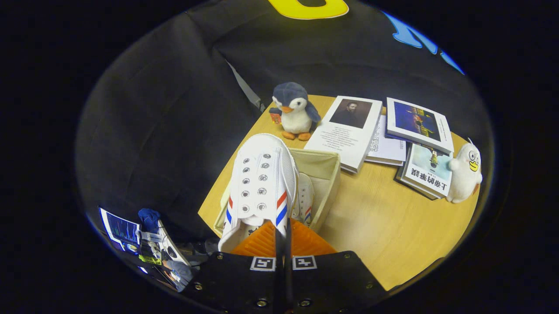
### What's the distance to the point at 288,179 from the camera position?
5.8 inches.

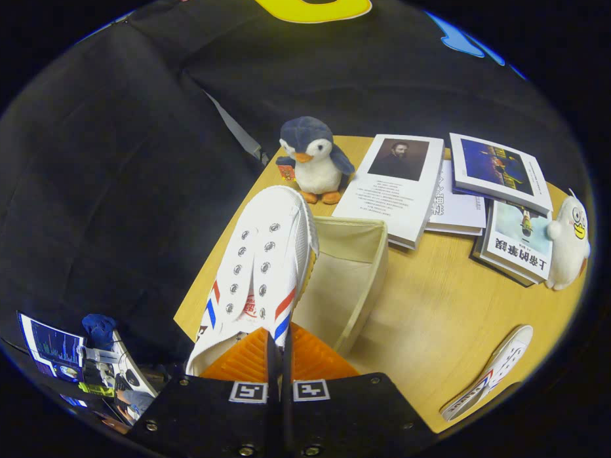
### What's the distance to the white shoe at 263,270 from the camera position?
5.5 inches.

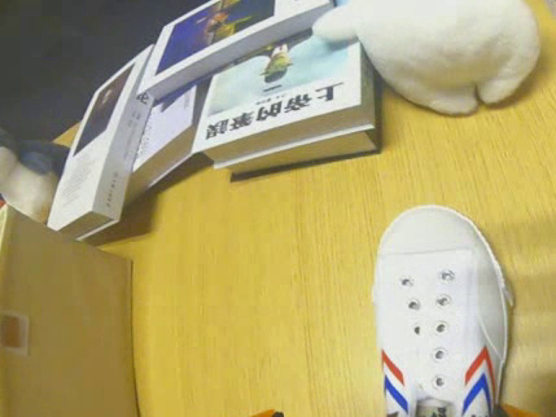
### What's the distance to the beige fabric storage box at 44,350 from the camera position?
12.9 inches.

